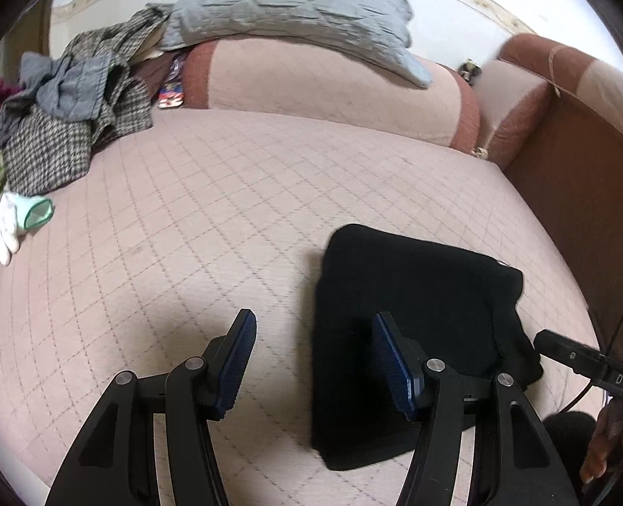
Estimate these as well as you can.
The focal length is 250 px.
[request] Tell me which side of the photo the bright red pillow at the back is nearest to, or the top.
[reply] The pillow at the back is light grey rather than bright red, and it is nearest to the top.
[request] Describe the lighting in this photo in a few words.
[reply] Bright, soft and fairly even.
[request] whether the surface at 211,330 is farther from the viewer than the surface at 484,139
Write 1 for yes and 0 for no.
[reply] 0
[request] The surface at 253,384 — depth?
[reply] 0.149 metres.
[request] Which one's nearer, the surface at 340,380 or the surface at 467,411?
[reply] The surface at 467,411.
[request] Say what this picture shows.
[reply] Black gripper jaws reach over a pale pink quilted surface holding a folded black cloth, with a grey pillow and a pile of clothes toward the back.
[request] Please verify whether the lens is less than 0.1 metres from the pink quilted bed at 193,217. Write 1 for yes and 0 for no.
[reply] 0
